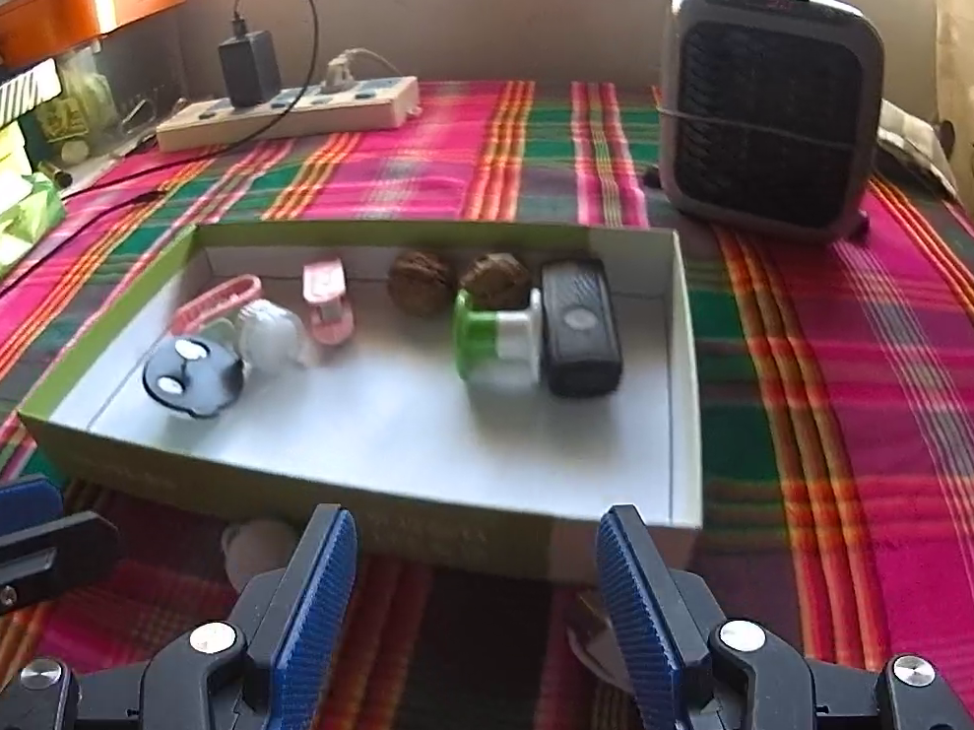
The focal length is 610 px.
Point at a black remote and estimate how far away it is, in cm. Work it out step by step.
Position in the image: (581, 362)
Edge pixels: (544, 329), (615, 327)
Size in the image = sqrt((615 - 544)^2 + (329 - 327)^2) = 71 px
Real size ≈ 2.6 cm
Depth = focal length * real size / size in the image = 610 * 2.6 / 71 = 22.3 cm
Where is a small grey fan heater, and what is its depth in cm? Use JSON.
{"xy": [772, 77], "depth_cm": 23.7}
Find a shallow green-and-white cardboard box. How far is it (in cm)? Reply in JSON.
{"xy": [450, 473], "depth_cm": 19.8}
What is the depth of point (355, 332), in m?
0.26
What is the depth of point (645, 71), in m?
0.56
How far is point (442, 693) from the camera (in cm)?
14.4
